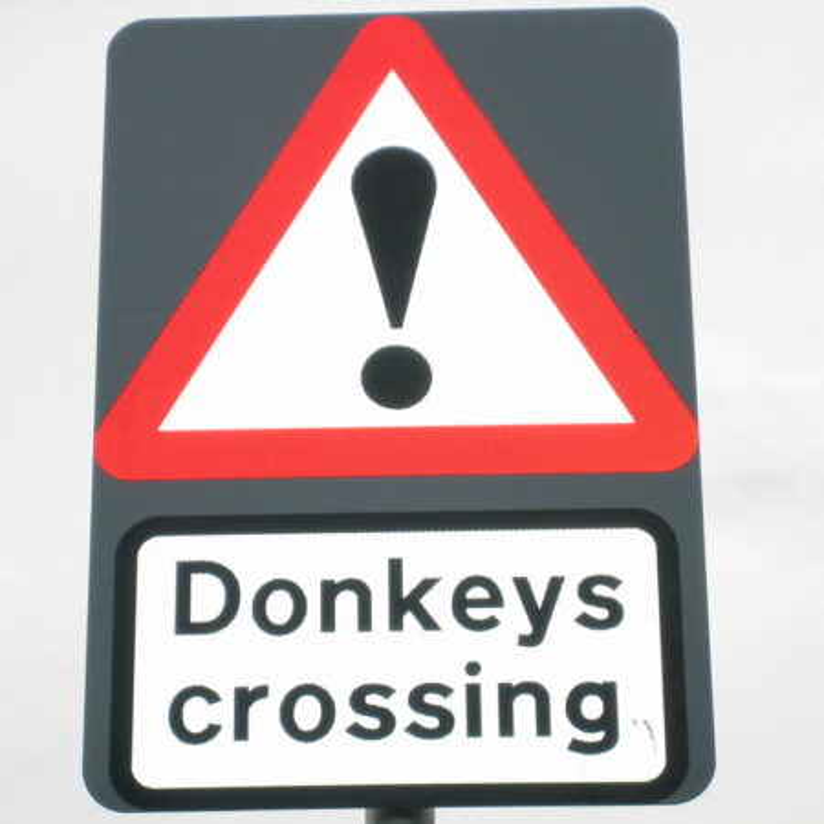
<question>Edge to edge, how wide is the road sign at <394, 418>? Answer in feet.</question>
<answer>2.0 feet.</answer>
<question>what depth is the road sign at <394, 418> at
Answer in feet.</question>
<answer>7.1 feet.</answer>
<question>How far does the triangular warning sign at <332, 314> lie from the point of view of this shot? Answer in feet.</question>
<answer>7.3 feet.</answer>
